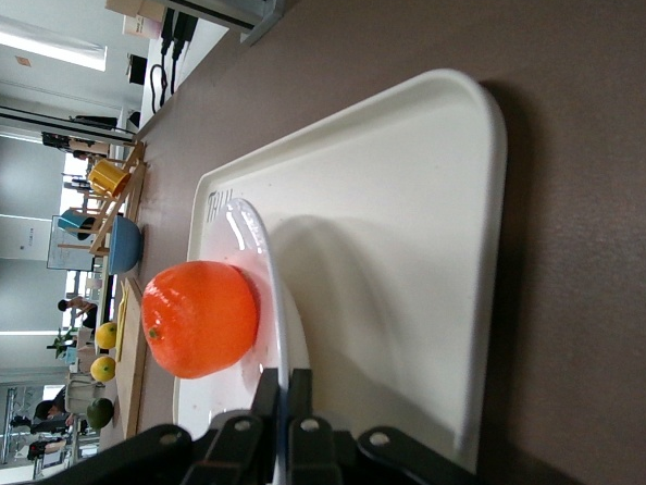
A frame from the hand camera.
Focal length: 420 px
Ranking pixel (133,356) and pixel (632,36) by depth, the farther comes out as pixel (133,356).
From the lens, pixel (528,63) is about 13 cm away.
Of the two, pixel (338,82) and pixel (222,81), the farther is pixel (222,81).
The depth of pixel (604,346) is 11 cm.
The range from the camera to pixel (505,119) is 14 cm.
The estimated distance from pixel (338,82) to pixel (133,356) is 69 cm.
